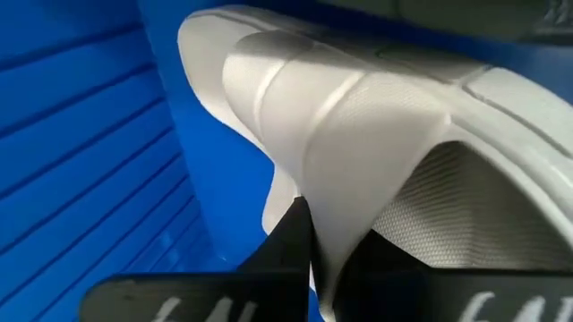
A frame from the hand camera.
<question>I need to know which of pixel 124,17 and pixel 479,126 is farther from the camera.</question>
<answer>pixel 124,17</answer>
<question>Roughly how much farther back than pixel 299,258 is the light grey slide located at 358,117? Give it in centimetres.</question>
<answer>3.0 centimeters</answer>
<question>Work out which of pixel 399,30 and pixel 34,278 is closer to the camera.</question>
<answer>pixel 399,30</answer>
<question>Camera-to-pixel 52,117 range? Give it in centimetres.</question>
<answer>18.4 centimeters</answer>
<question>How far away from the viewer does pixel 44,292 sit? Give it in centimetres.</question>
<answer>20.6 centimeters</answer>
<question>Estimate the real-world distance between pixel 34,278 and the light grey slide located at 358,117. Give it in centimetres.</question>
<answer>24.4 centimeters</answer>
